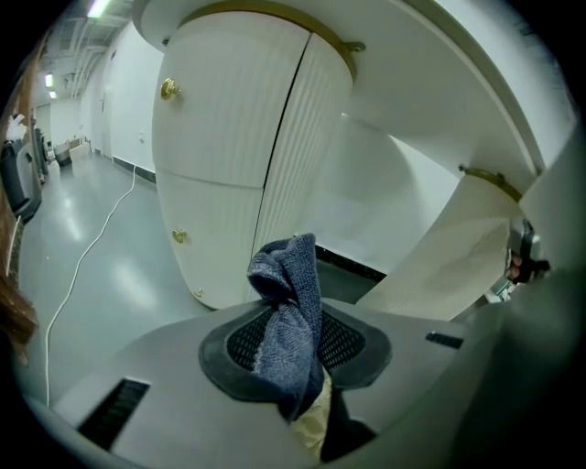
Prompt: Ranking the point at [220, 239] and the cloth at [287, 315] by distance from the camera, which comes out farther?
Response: the point at [220, 239]

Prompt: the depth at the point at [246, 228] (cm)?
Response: 23.2 centimeters

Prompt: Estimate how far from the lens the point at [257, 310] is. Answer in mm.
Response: 79 millimeters

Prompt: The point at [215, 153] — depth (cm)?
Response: 14.4 centimeters

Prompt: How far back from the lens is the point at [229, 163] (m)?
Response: 0.156 meters

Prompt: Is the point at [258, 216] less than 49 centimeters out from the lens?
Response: yes

